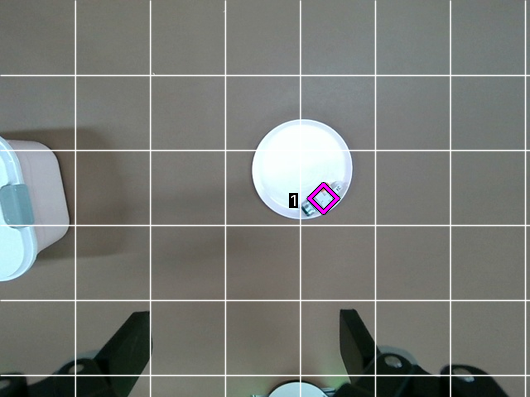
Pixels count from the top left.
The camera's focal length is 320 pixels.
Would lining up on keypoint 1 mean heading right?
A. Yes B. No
A
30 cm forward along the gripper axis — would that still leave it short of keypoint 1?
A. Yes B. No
A
